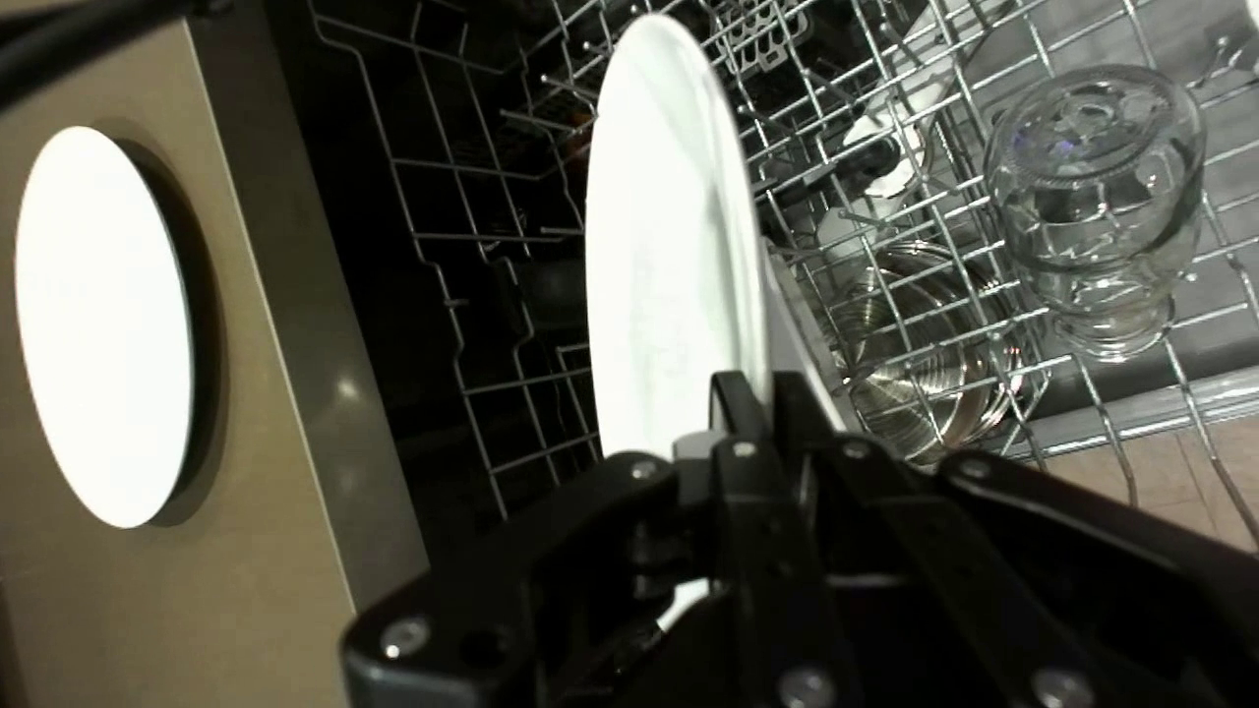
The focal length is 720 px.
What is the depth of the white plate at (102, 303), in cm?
34.5
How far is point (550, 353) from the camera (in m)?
0.559
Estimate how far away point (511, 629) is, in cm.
8.8
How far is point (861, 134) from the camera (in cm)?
48.4
